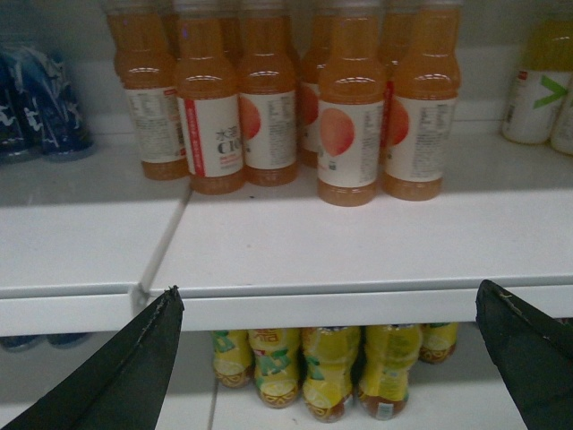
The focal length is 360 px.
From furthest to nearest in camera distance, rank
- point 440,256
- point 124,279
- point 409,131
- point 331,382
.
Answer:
point 331,382 → point 409,131 → point 440,256 → point 124,279

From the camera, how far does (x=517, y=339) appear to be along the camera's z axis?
0.084 meters

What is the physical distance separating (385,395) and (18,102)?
0.584 meters

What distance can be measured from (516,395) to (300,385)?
1.418 ft

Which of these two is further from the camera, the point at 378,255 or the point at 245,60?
the point at 245,60

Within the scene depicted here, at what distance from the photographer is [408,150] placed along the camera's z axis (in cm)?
35.7

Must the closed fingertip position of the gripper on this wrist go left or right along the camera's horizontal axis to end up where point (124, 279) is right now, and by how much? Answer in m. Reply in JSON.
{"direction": "left", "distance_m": 0.140}

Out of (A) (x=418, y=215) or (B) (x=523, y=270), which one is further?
(A) (x=418, y=215)

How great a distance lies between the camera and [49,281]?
27.2 centimetres

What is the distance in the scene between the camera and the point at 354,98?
0.317 m

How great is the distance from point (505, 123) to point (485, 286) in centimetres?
52.8

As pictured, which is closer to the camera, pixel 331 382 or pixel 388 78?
pixel 388 78

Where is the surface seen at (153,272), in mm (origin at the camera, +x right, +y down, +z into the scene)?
(-116, 39, 292)

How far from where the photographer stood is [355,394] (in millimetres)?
489

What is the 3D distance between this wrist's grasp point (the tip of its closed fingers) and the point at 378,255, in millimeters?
216

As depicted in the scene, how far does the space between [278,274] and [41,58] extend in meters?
0.388

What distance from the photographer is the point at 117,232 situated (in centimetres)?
33.1

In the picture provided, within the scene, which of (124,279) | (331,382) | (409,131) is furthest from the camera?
(331,382)

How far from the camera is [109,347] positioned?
0.248 feet

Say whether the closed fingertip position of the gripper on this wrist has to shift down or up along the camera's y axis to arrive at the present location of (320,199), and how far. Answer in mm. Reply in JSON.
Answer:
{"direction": "up", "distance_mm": 50}

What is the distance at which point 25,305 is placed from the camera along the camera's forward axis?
0.268 meters

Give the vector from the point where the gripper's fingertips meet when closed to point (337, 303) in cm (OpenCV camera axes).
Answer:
(2.3, 3.9, 18.2)

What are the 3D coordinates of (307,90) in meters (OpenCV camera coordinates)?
(0.011, -0.147, 0.394)

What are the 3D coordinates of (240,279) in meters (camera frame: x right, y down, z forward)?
(-0.045, 0.043, 0.285)

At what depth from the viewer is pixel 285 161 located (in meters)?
0.405
